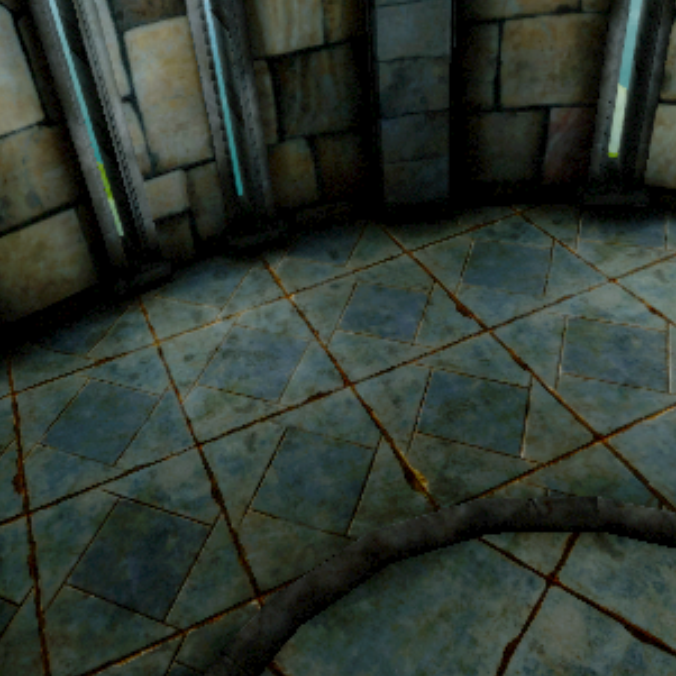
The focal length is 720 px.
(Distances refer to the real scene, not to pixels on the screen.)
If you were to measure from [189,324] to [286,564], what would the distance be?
6.09ft

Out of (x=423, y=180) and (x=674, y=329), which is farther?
(x=423, y=180)

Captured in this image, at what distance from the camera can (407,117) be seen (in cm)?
486

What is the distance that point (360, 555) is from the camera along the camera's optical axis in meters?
3.50

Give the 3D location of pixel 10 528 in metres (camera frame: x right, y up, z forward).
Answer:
(-1.70, -0.96, 3.72)

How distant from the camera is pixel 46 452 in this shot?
407 cm

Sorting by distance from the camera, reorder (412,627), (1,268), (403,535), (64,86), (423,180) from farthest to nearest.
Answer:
(423,180), (1,268), (64,86), (403,535), (412,627)

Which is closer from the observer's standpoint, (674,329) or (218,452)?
(218,452)

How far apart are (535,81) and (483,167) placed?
72 cm

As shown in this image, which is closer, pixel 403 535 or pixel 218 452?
pixel 403 535

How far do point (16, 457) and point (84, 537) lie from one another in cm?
74

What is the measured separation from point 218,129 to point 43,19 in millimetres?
1342

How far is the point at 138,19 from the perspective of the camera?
13.2 ft

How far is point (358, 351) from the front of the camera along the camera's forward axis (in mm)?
4502

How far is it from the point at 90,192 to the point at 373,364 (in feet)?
6.93

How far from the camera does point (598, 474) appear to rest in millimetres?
3786

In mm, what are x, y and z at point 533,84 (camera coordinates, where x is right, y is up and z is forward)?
(1319, 1758, 4871)

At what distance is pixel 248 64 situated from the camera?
14.6ft

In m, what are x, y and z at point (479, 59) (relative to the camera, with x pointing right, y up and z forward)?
(0.94, 1.90, 4.74)

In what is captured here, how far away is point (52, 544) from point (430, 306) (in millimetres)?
2613

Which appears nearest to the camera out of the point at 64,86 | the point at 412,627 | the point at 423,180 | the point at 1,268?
the point at 412,627

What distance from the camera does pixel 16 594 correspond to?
3466 mm

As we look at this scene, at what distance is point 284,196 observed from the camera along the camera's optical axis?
5.23 meters
